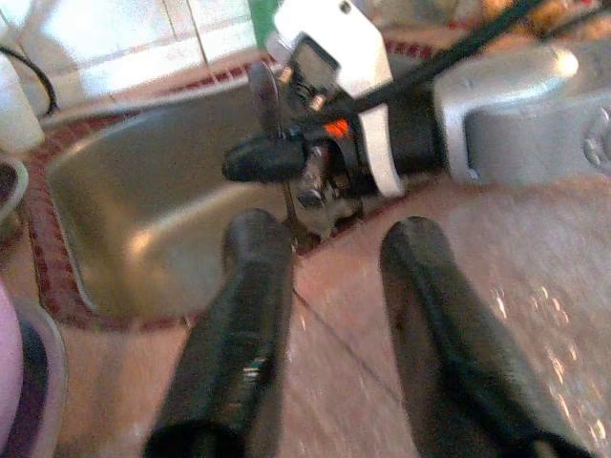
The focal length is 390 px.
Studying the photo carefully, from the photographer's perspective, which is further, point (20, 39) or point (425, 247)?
point (20, 39)

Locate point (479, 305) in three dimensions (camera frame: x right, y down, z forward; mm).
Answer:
(31, 14, 68)

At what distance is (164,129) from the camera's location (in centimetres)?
42.5

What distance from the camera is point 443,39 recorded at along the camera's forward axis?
433mm

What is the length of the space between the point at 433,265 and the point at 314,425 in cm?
7.6

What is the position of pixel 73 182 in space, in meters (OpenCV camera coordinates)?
(-0.216, -0.043, 0.358)

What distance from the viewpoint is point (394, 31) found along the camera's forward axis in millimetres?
482

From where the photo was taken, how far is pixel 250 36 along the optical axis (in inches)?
20.76

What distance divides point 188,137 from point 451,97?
335 mm

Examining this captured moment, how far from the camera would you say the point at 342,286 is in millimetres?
168

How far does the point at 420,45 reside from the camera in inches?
17.09

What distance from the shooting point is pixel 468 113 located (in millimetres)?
181

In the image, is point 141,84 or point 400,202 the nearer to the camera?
point 400,202

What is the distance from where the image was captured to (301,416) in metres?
0.128

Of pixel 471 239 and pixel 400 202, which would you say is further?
pixel 400 202

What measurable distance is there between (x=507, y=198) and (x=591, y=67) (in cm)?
6.7

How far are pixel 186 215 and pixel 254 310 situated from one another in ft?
1.417

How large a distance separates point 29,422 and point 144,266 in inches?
12.43

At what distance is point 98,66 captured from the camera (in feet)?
1.450

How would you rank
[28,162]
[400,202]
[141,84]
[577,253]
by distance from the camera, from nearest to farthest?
[577,253] → [400,202] → [28,162] → [141,84]

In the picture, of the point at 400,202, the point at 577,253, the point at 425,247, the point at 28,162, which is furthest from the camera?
the point at 28,162

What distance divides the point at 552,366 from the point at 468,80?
13.0cm

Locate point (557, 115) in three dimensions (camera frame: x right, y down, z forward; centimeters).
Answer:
(10.9, -4.9, 16.7)
